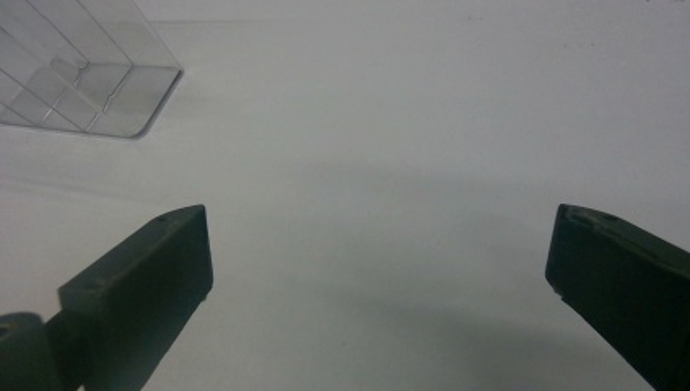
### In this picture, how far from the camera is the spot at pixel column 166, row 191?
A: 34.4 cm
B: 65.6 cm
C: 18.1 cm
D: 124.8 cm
C

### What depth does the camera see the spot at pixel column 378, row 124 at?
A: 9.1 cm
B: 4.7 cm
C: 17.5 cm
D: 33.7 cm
C

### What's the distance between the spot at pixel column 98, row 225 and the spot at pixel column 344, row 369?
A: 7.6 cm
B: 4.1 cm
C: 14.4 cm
C

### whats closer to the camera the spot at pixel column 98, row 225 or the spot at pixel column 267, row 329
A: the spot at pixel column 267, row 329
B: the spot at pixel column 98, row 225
A

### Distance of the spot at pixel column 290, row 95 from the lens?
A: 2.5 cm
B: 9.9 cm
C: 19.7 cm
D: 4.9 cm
C

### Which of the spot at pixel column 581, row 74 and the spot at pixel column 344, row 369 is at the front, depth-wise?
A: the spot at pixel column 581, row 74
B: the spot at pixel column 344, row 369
B

